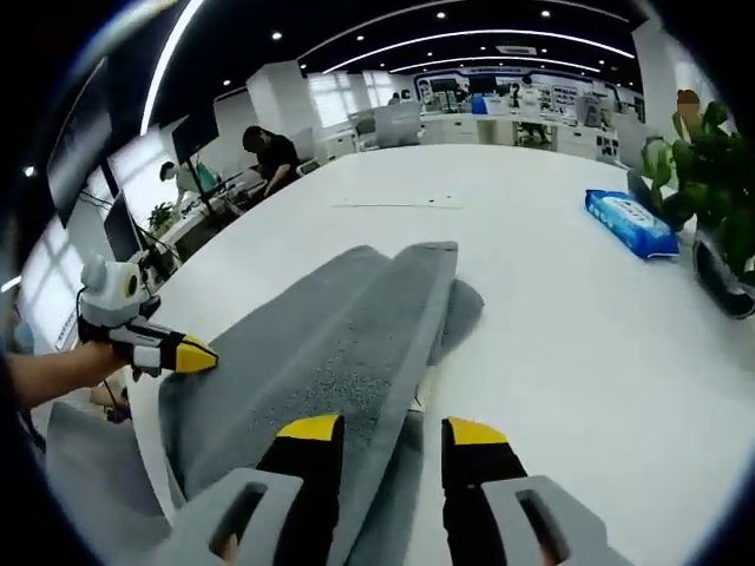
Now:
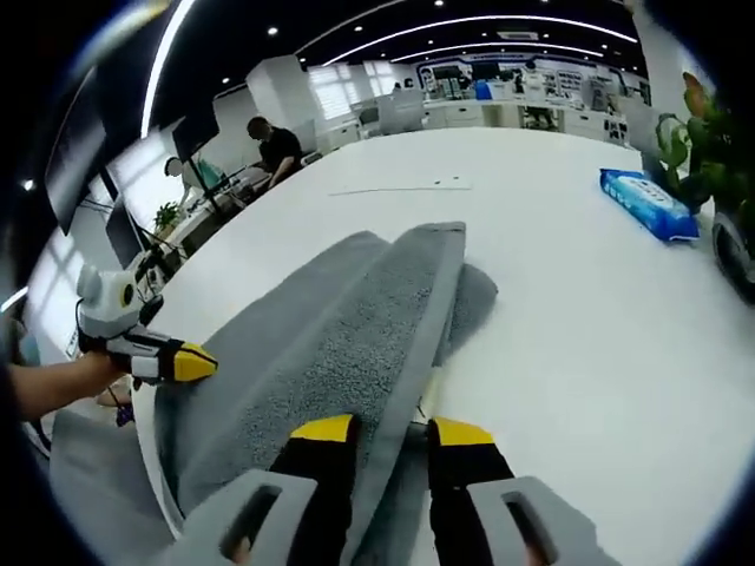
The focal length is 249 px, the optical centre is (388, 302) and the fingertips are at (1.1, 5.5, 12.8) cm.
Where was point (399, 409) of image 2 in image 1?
[395, 409]
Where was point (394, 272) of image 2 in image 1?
[395, 285]
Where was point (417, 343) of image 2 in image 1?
[412, 350]
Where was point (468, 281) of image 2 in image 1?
[458, 294]
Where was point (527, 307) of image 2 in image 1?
[512, 318]
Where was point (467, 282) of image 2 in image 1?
[457, 296]
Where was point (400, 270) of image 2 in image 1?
[400, 283]
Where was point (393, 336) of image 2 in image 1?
[393, 342]
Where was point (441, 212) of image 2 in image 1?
[435, 231]
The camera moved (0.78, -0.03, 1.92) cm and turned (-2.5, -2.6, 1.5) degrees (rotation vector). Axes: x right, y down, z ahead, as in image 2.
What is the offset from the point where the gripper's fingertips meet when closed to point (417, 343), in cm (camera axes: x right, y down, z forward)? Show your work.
Match in image 1: (412, 350)
Lens distortion: small
Corrected for the turn = (412, 350) rotated by (2.5, 2.6, -1.5) degrees = (424, 338)
Parallax in x = 424 - 417 = 7 px, too small to triangulate
Estimated depth ~ 13.4 cm
Right of the camera = (x - centre x) * depth / focal length = (417 - 388) * 13.4 / 249 = 1.6 cm
Down from the camera = (y - centre y) * depth / focal length = (343 - 302) * 13.4 / 249 = 2.2 cm
Offset = (right, down, depth) - fingertips = (1.6, 2.2, 13.4) - (1.1, 5.5, 12.8) = (0.5, -3.3, 0.6) cm
Between the fingers? no
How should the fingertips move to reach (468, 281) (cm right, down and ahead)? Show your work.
Match in image 1: (458, 294)
Lens distortion: small
Corrected for the turn = (458, 294) rotated by (2.5, 2.6, -1.5) degrees = (470, 281)
Parallax in x = 470 - 468 = 2 px, too small to triangulate
Estimated depth ~ 17.5 cm
Right of the camera ~ 5.9 cm
Down from the camera ~ -1.6 cm
Offset = (right, down, depth) - fingertips = (5.9, -1.6, 17.5) - (1.1, 5.5, 12.8) = (4.8, -7.1, 4.7) cm
Between the fingers? no
